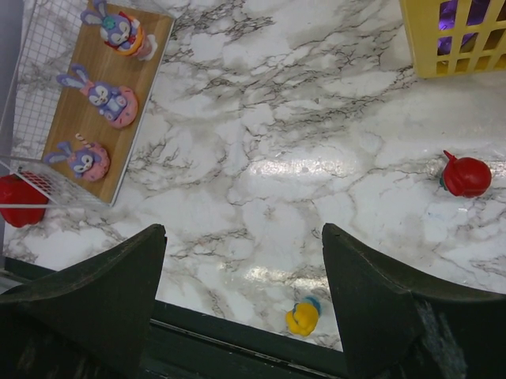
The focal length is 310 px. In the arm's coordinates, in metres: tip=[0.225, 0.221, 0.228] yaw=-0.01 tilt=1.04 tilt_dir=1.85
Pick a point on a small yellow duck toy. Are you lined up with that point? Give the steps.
Small yellow duck toy: at (303, 317)
Spot straight below the gripper: (334, 226)
Gap right in the image ≈ -0.022 m
Gap up in the image ≈ -0.087 m
Image right, in the arm's axes = (cos(yaw), sin(yaw)) = (cos(-0.01), sin(-0.01)) = (1.000, -0.010)
Image up, in the arm's axes = (-sin(yaw), cos(yaw)) = (0.010, 1.000)
Move = gap right × image right + gap up × image up = -0.022 × (1.000, -0.010) + (-0.087) × (0.010, 1.000) = (-0.023, -0.087) m
Goal = tip + move = (0.225, 0.221) + (-0.023, -0.087) = (0.202, 0.134) m
Distance to move = √((-0.023)² + (-0.087)²) = 0.090 m
Lined up (within 0.02 m)? 0.090 ≥ 0.02, so no
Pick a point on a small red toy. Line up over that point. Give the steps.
Small red toy: at (466, 177)
Spot straight below the gripper: (334, 226)
Gap right in the image ≈ 0.120 m
Gap up in the image ≈ 0.040 m
Image right, in the arm's axes = (cos(yaw), sin(yaw)) = (cos(-0.01), sin(-0.01)) = (1.000, -0.010)
Image up, in the arm's axes = (-sin(yaw), cos(yaw)) = (0.010, 1.000)
Move = gap right × image right + gap up × image up = 0.120 × (1.000, -0.010) + 0.040 × (0.010, 1.000) = (0.120, 0.039) m
Goal = tip + move = (0.225, 0.221) + (0.120, 0.039) = (0.345, 0.260) m
Distance to move = √(0.120² + 0.039²) = 0.126 m
Already lined up (within 0.02 m)? 0.126 ≥ 0.02, so no
